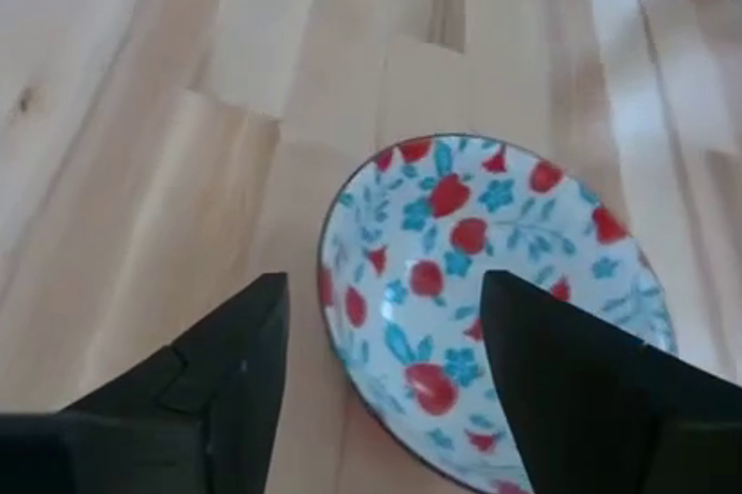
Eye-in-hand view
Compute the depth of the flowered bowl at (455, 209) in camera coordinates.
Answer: About 22.5 centimeters
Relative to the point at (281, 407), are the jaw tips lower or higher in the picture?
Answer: Higher
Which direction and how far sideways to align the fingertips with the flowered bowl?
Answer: Right 3.5 centimeters
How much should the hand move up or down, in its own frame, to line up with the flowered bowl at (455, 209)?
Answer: Down 2.5 centimeters
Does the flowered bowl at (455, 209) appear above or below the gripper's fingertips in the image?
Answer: Above
